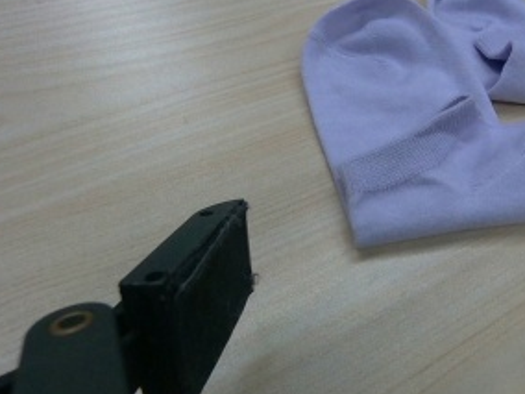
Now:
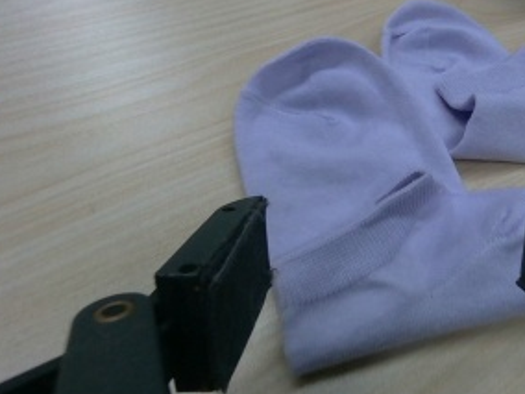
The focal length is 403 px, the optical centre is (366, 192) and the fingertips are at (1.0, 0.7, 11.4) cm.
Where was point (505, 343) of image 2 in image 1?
out of view
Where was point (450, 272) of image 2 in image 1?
[488, 178]
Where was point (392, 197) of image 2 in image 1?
[441, 114]
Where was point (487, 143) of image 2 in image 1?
[520, 84]
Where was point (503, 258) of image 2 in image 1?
out of view
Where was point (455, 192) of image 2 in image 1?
[491, 124]
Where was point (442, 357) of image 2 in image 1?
[479, 248]
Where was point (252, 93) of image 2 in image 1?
[317, 35]
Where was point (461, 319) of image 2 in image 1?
[498, 213]
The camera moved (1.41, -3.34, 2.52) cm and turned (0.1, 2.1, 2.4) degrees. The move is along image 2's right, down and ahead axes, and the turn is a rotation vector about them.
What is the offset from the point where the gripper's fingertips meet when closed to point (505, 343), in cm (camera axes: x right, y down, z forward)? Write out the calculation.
In image 1: out of view, so can't triangulate
Depth by eye ≈ 13.2 cm
Right of the camera = (x − centre x) × depth / focal length = (505 − 366) × 13.2 / 403 = 4.6 cm
Down from the camera = (y − centre y) × depth / focal length = (343 − 192) × 13.2 / 403 = 4.9 cm
Offset = (right, down, depth) − fingertips = (4.6, 4.9, 13.2) − (1.0, 0.7, 11.4) = (3.6, 4.2, 1.8) cm
Between the fingers? no
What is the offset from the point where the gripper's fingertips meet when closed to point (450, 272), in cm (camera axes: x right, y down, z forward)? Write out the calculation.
In image 1: (488, 178)
Lens distortion: small
Without the rotation = (488, 178) rotated by (-0.1, -2.1, -2.4) degrees = (471, 174)
Shift in y = 174 − 272 = -98 px
Pixels from centre = 174 − 192 = -18 px
Depth = (focal length × move down − pixels from centre × move ahead) / shift = (403 × (-3.34) − (-18) × 2.52) / (-98) = (-1346.02 − (-45.36)) / (-98) = -1300.66 / (-98) = 13.3 cm
Right of the camera = (x − centre x) × depth / focal length = (450 − 366) × 13.3 / 403 = 2.8 cm
Down from the camera = (y − centre y) × depth / focal length = (272 − 192) × 13.3 / 403 = 2.6 cm
Offset = (right, down, depth) − fingertips = (2.8, 2.6, 13.3) − (1.0, 0.7, 11.4) = (1.8, 1.9, 1.9) cm
Between the fingers? no
